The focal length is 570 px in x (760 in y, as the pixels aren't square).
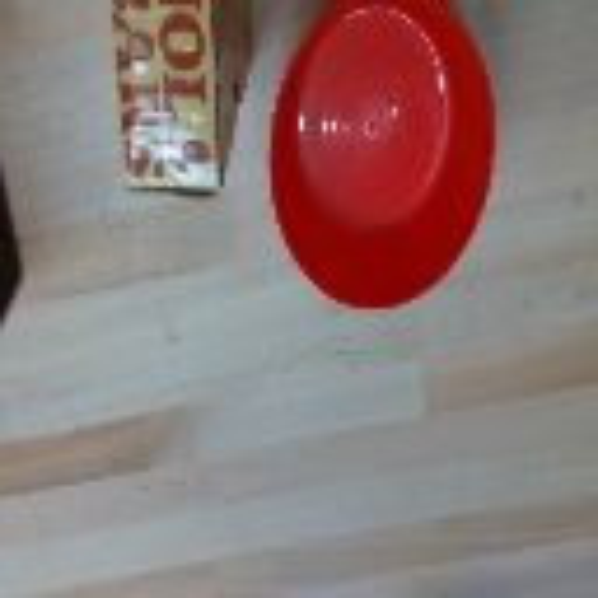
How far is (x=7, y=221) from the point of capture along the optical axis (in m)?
0.321

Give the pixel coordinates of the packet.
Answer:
(179, 100)

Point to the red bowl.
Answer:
(380, 156)
